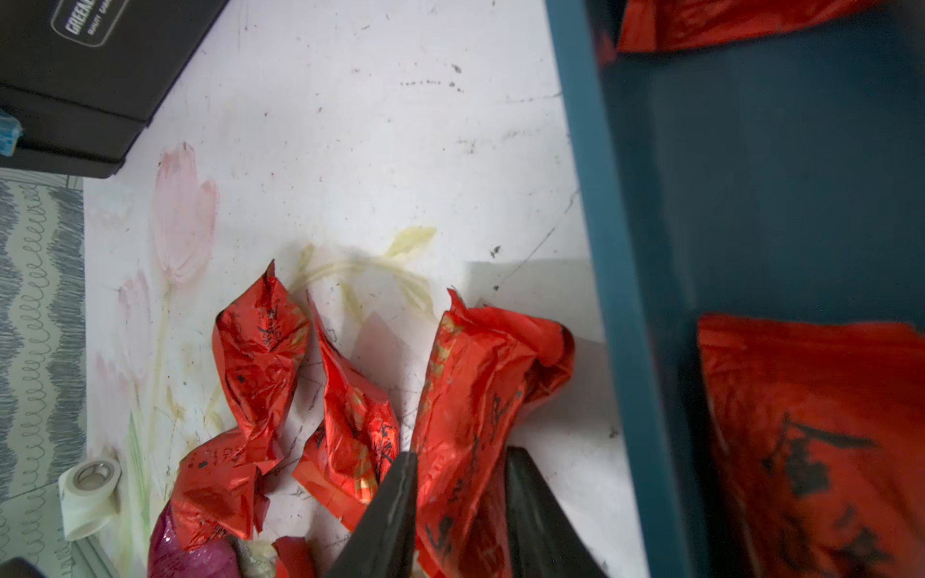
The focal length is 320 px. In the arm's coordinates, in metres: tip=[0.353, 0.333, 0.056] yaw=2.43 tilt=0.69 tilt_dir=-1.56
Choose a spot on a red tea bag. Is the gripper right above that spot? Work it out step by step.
Red tea bag: pixel (481, 390)
Spot straight below the gripper: (459, 468)
Offset right in the image: about 0.004 m
Offset up in the image: about 0.021 m
Image right, in the arm's axes = (cos(yaw), sin(yaw)) = (cos(2.43), sin(2.43)) = (-0.757, 0.653)
Image up, in the arm's axes = (-sin(yaw), cos(yaw)) = (-0.653, -0.757)
Move = offset right * image right + offset up * image up = 0.004 * (-0.757, 0.653) + 0.021 * (-0.653, -0.757) = (-0.017, -0.013) m
New position = tip + move = (0.353, 0.333) + (-0.017, -0.013) = (0.336, 0.320) m
Length of the move = sqrt((-0.017)^2 + (-0.013)^2) = 0.021 m
Lined up (within 0.02 m)? 0.021 >= 0.02, so no
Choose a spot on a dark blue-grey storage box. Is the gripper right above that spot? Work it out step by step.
Dark blue-grey storage box: pixel (750, 175)
Spot straight below the gripper: (459, 468)
Offset right in the image: about 0.074 m
Offset up in the image: about 0.080 m
Image right, in the arm's axes = (cos(yaw), sin(yaw)) = (cos(2.43), sin(2.43)) = (-0.757, 0.653)
Image up, in the arm's axes = (-sin(yaw), cos(yaw)) = (-0.653, -0.757)
Move = offset right * image right + offset up * image up = 0.074 * (-0.757, 0.653) + 0.080 * (-0.653, -0.757) = (-0.108, -0.012) m
New position = tip + move = (0.353, 0.333) + (-0.108, -0.012) = (0.245, 0.321) m
Length of the move = sqrt((-0.108)^2 + (-0.012)^2) = 0.109 m
Lined up (within 0.02 m)? 0.109 >= 0.02, so no
